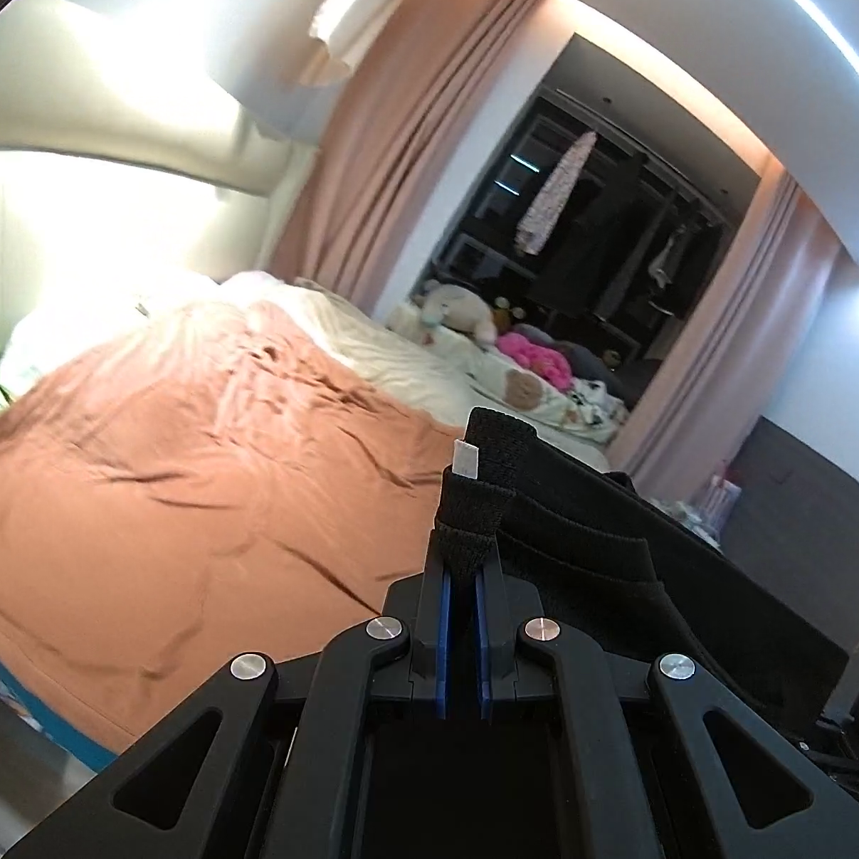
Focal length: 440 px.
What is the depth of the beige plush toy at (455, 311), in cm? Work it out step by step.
Physical size ≈ 31.9 cm
Endpoints: (424, 300), (494, 325)
Size in pixels = √((494 - 424)² + (325 - 300)²) = 74 px
Depth = focal length · physical size / size in pixels = 440 · 31.9 / 74 = 189.7 cm
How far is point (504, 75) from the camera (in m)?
1.356
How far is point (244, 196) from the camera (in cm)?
114.5
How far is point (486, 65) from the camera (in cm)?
127.7
